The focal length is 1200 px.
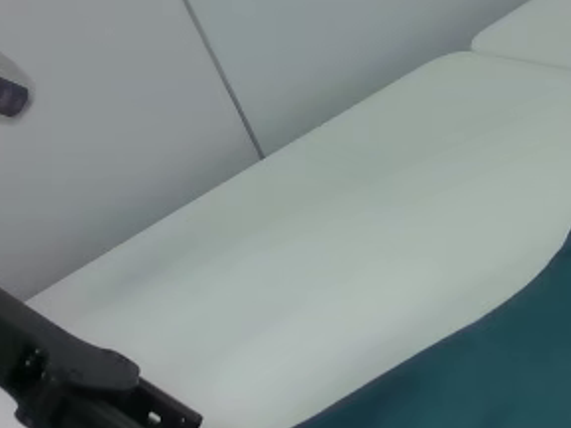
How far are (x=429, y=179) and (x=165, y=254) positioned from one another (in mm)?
201

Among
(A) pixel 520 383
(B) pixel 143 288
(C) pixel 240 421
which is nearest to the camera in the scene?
(A) pixel 520 383

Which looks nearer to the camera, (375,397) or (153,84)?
(375,397)

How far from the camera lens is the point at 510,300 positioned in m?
0.553

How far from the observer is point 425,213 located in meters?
0.704

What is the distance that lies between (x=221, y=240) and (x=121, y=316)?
8.3cm

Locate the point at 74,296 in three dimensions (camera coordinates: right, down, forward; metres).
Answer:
(-0.147, 0.057, 0.842)

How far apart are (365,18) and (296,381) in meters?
0.421

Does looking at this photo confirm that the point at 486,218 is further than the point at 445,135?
No

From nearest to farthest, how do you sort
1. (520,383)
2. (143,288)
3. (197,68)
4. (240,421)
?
1. (520,383)
2. (240,421)
3. (143,288)
4. (197,68)

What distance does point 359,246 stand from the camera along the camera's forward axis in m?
0.705

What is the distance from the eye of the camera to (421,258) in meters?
0.658

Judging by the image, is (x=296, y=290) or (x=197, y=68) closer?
(x=296, y=290)

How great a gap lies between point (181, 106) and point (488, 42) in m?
0.238

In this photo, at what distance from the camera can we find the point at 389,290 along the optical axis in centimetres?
64.3

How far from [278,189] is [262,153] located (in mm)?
115

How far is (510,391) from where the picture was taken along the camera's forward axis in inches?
19.80

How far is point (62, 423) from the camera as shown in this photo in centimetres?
50.4

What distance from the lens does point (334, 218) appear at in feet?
2.474

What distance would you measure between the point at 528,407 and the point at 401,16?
0.524m

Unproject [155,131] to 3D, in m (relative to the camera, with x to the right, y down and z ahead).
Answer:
(-0.099, -0.063, 0.916)

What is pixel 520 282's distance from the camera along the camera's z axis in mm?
589

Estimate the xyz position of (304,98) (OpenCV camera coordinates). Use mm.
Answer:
(15, -92, 949)
